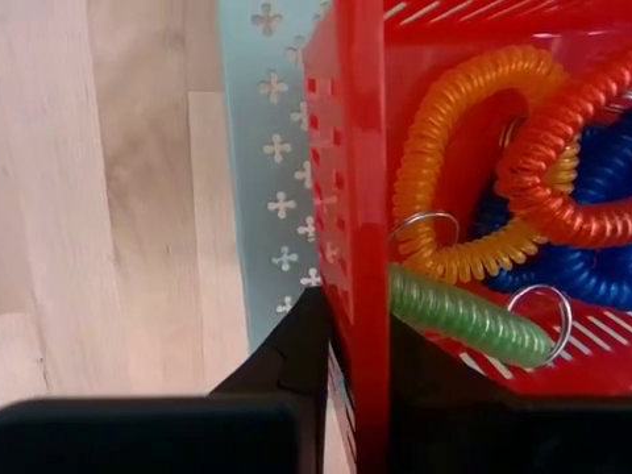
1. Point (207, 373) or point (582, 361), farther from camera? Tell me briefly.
From the camera's viewpoint, the farther of point (207, 373) and point (582, 361) is point (207, 373).
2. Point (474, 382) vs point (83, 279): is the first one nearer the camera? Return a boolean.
true
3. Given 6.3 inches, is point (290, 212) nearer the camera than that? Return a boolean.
false
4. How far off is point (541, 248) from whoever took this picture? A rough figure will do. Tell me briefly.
In camera coordinates, point (541, 248) has a depth of 6 inches.
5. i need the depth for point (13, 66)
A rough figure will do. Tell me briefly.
Seen from the camera, point (13, 66) lies at a depth of 8 inches.
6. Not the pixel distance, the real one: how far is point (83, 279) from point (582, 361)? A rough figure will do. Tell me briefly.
Point (582, 361) lies at a distance from point (83, 279) of about 10 inches.
